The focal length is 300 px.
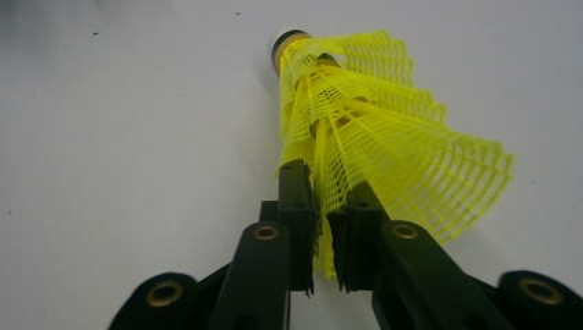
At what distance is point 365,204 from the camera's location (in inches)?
3.01

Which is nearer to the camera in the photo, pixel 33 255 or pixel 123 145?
pixel 33 255

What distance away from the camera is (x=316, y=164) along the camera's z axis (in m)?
0.09

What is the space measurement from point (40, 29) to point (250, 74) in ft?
0.47

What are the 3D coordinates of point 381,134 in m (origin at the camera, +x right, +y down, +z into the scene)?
(0.027, -0.009, 0.088)

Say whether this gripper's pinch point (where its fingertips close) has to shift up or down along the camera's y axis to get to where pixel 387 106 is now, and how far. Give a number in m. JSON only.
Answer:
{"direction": "up", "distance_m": 0.025}

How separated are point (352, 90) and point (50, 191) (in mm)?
138

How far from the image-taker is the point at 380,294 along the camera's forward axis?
2.76 inches

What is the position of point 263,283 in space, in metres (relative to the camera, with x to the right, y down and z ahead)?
(-0.005, 0.022, 0.055)

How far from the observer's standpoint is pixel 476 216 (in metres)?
0.12

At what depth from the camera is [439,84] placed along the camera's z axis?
178 millimetres

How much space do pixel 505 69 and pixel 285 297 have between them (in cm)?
20.8

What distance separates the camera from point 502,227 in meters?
0.13

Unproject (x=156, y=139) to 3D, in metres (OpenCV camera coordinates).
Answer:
(-0.068, -0.013, 0.150)

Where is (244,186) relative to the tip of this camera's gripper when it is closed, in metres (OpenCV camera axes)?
(-0.030, 0.003, 0.026)

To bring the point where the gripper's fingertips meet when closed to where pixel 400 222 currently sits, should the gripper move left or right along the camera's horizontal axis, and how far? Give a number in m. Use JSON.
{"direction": "right", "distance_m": 0.018}

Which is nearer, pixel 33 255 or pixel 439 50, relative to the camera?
pixel 33 255

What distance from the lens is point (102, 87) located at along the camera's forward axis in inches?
6.61

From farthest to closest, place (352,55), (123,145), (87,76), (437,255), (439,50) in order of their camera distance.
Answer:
1. (439,50)
2. (87,76)
3. (123,145)
4. (352,55)
5. (437,255)

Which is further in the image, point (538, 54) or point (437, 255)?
point (538, 54)

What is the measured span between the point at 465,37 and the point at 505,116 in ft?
0.23

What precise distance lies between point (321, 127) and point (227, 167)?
0.221 feet

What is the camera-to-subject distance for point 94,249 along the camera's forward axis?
121 millimetres

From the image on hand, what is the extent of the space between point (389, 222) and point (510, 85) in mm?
164

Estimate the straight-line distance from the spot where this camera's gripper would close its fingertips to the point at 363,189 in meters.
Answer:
0.03

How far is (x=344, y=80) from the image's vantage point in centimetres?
9.4

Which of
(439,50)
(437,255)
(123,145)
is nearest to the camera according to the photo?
(437,255)
